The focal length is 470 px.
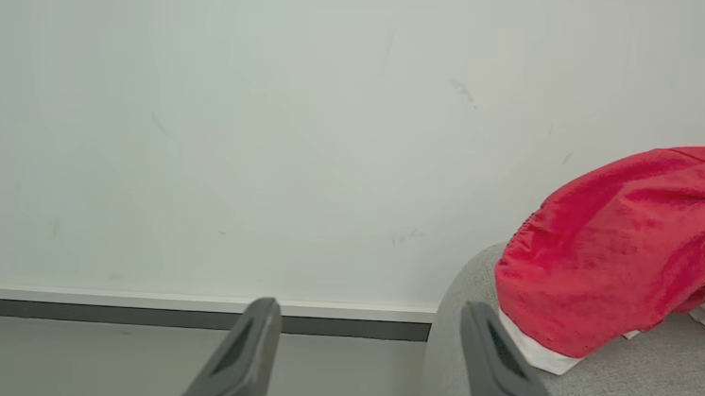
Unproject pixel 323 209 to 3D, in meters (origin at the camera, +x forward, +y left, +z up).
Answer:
(0.731, 0.045, -0.019)

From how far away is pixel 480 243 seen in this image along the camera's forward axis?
72.5cm

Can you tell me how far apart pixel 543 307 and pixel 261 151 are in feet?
1.680

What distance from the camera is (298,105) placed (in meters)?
0.675

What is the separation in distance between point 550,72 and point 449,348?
416 mm

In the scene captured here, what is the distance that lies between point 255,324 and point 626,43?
26.34 inches

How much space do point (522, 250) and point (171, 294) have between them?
67.2cm

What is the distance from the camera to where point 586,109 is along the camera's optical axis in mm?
640

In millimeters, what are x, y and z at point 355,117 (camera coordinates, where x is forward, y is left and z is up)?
(674, -5, 110)

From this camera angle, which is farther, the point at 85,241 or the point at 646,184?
the point at 85,241

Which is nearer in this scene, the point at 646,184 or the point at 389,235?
the point at 646,184

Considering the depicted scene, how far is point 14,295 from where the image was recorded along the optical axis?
828 millimetres

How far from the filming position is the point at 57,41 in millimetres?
671

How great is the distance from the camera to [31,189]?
75.9cm

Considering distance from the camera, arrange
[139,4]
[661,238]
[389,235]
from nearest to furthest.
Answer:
[661,238] < [139,4] < [389,235]

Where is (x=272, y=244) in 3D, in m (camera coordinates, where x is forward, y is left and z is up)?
(0.762, 0.132, -0.076)

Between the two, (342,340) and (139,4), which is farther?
(342,340)

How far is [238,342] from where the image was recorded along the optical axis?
0.093 meters

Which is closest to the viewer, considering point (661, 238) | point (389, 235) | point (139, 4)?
point (661, 238)

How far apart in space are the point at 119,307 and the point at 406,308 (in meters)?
0.518

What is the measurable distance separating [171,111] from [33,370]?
48.5 cm

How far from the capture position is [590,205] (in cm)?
32.2

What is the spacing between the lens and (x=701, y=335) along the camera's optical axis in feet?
0.919
